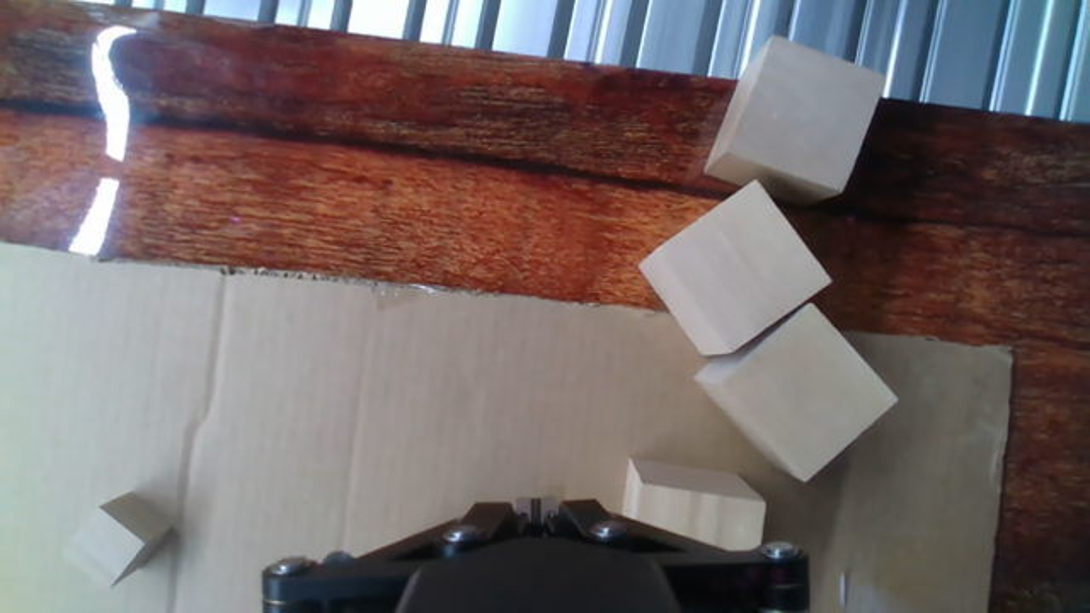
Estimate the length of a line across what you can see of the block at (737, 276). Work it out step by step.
True size ≈ 5.9 cm
Edge pixels: (697, 221), (771, 323)
Size in the image = sqrt((771 - 697)^2 + (323 - 221)^2) = 126 px
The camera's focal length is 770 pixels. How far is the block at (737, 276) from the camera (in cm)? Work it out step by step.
Depth = focal length * true size / size in the image = 770 * 5.9 / 126 = 36.1 cm
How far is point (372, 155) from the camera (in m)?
0.424
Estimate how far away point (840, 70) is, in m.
0.364
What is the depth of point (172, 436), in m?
0.417
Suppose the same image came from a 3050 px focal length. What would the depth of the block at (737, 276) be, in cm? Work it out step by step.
Depth = focal length * true size / size in the image = 3050 * 5.9 / 126 = 142.8 cm
